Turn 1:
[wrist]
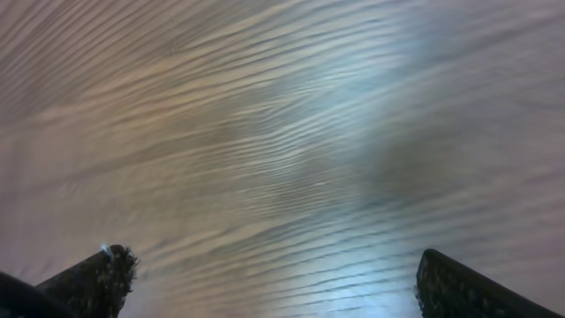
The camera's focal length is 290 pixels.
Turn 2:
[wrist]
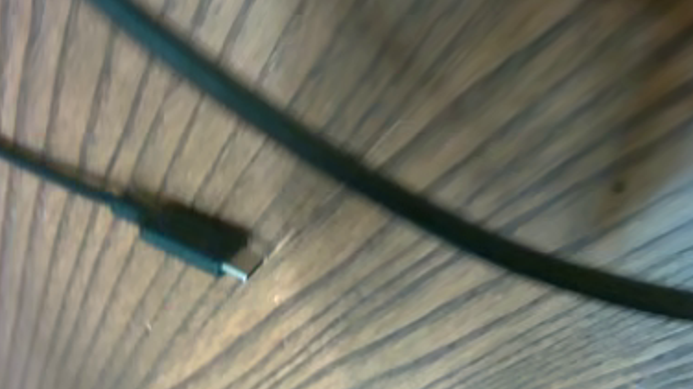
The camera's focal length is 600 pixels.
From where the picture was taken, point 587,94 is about 9.9 cm away.
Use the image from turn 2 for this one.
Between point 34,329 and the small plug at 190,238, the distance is 10.7 cm.
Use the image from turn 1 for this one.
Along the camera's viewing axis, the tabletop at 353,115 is 21.4 cm out.
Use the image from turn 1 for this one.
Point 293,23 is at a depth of 21.6 cm.
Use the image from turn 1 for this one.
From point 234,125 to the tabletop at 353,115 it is 9.8 cm.
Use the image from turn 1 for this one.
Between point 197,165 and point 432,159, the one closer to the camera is point 432,159.
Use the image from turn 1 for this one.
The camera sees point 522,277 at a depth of 19.7 cm.
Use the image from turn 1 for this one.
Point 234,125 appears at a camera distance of 24.4 cm.
